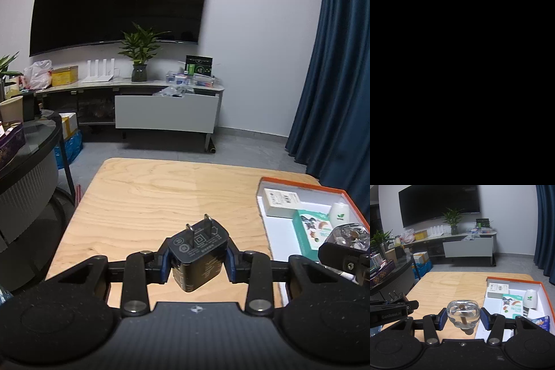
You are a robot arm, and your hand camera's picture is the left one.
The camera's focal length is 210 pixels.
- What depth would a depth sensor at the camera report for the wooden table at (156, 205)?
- roughly 0.38 metres
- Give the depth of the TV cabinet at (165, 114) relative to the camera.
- roughly 1.25 metres
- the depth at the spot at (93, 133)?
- roughly 1.67 metres
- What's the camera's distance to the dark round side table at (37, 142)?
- roughly 0.46 metres
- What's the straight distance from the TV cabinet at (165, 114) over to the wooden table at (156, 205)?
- roughly 0.99 metres
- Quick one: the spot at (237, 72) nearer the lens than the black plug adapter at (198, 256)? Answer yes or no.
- no
